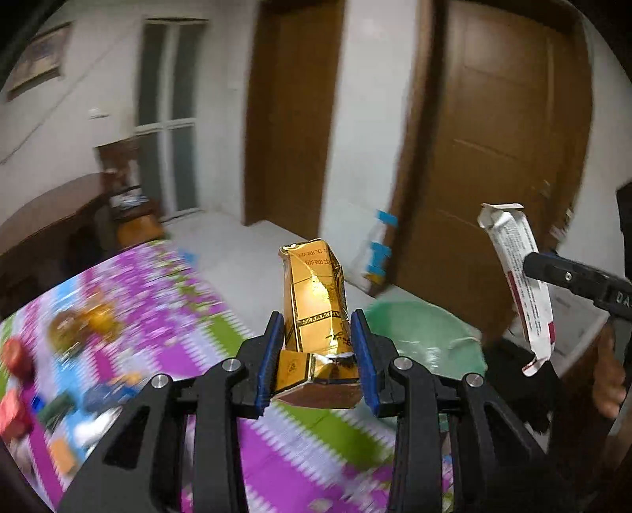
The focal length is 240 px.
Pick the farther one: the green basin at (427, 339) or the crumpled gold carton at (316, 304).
the green basin
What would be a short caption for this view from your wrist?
Gripper holding a crumpled gold carton
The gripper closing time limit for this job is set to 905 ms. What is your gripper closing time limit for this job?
My gripper closing time limit is 905 ms.
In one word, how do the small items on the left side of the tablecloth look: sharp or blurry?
Blurry
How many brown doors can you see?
Two brown doors
